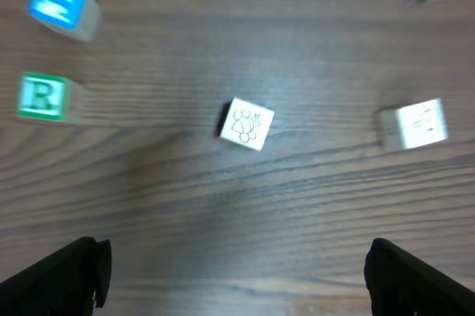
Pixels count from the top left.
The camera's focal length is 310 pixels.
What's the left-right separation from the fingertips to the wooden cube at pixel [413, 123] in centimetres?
13.7 right
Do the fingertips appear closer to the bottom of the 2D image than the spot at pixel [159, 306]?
no
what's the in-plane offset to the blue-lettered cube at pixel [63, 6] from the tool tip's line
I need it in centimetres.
10.7 left; 6.9 up
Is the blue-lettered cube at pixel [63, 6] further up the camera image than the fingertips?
yes
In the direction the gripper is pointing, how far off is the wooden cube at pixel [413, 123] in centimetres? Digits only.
13.4
